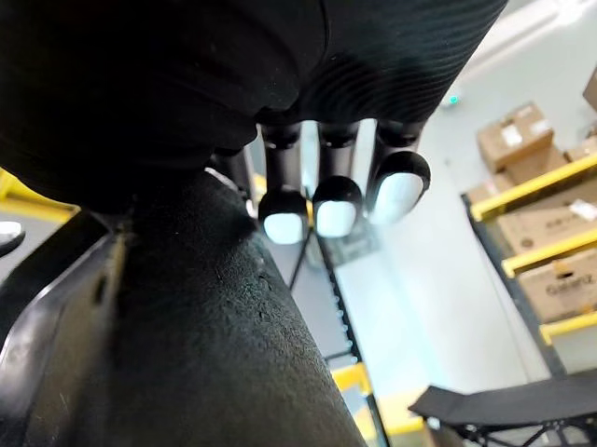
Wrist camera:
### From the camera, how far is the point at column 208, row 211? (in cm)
7.2 centimetres.

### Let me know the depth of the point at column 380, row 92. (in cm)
6.7 centimetres.

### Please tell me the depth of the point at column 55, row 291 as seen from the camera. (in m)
0.067 metres.

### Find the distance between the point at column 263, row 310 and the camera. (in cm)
6.3 centimetres.

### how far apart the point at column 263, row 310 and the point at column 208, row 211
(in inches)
1.1 inches.

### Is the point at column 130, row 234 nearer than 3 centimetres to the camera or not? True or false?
False.

